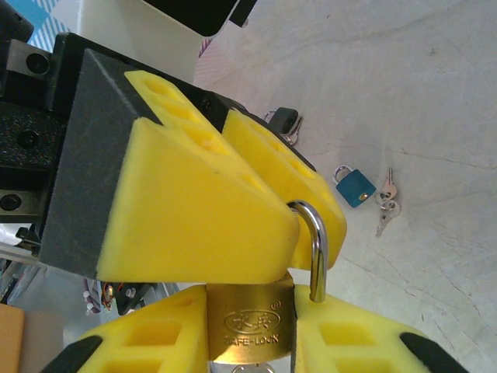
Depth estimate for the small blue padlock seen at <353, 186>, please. Somewhere near 25.3 centimeters.
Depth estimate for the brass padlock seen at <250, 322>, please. Somewhere near 8.2 centimeters.
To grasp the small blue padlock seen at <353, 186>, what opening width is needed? I'd estimate 2.4 centimeters.
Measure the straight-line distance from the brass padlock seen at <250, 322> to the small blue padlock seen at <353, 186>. Best guess: 19.6 centimeters.
